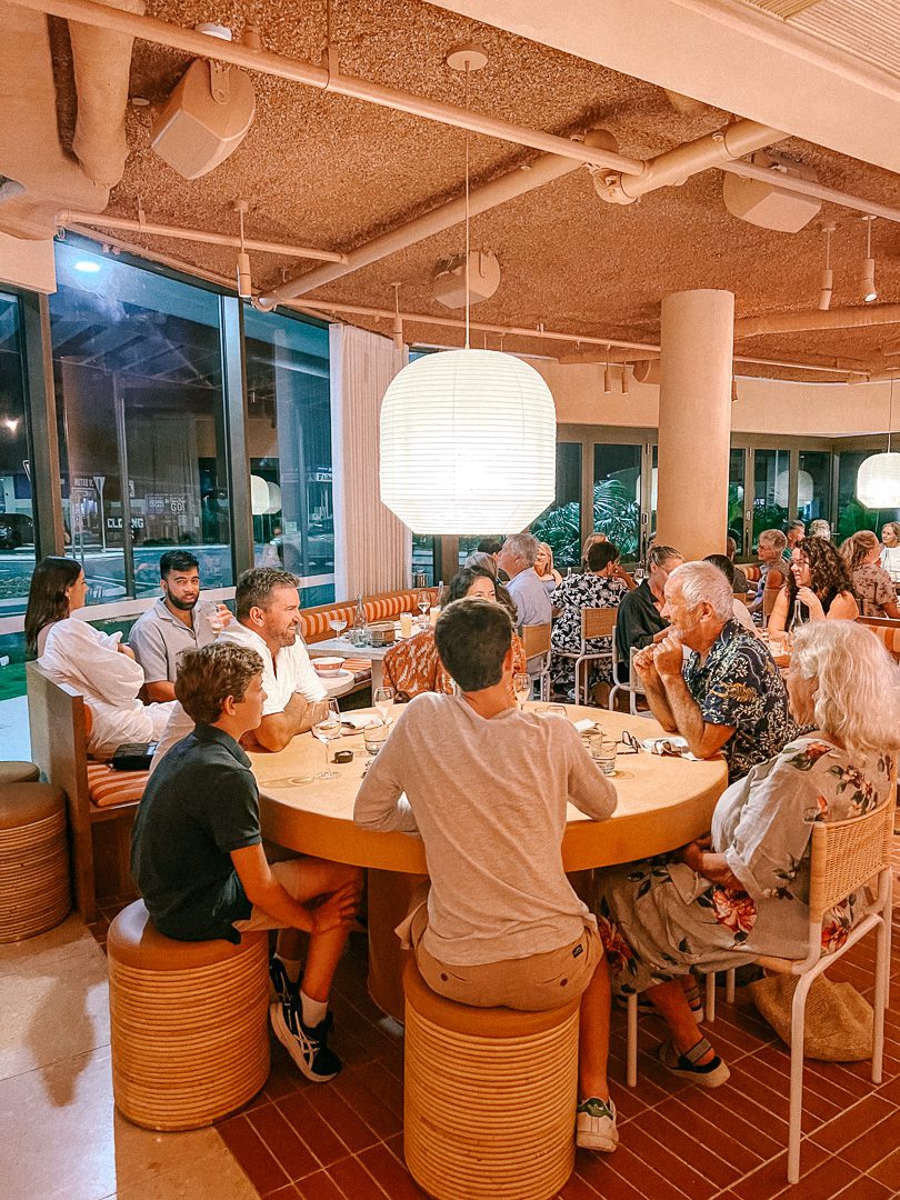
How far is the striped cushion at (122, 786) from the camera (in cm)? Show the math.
Edge pixels: (87, 776), (149, 776)
Physical size ≈ 28.1 cm
Size in pixels = 149 - 87 = 62 px
Focal length ≈ 860 px
Depth = focal length · physical size / size in pixels = 860 · 28.1 / 62 = 389.8 cm
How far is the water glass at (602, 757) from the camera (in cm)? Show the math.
Edge pixels: (606, 735), (606, 775)
Physical size ≈ 13.2 cm
Size in pixels = 775 - 735 = 40 px
Depth = focal length · physical size / size in pixels = 860 · 13.2 / 40 = 283.8 cm
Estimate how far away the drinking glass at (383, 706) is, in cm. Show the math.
Edge pixels: (384, 686), (384, 724)
Physical size ≈ 15.4 cm
Size in pixels = 724 - 686 = 38 px
Depth = focal length · physical size / size in pixels = 860 · 15.4 / 38 = 348.5 cm
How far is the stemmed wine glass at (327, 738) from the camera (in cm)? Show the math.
Edge pixels: (328, 700), (328, 779)
Physical size ≈ 29.6 cm
Size in pixels = 779 - 700 = 79 px
Depth = focal length · physical size / size in pixels = 860 · 29.6 / 79 = 322.2 cm
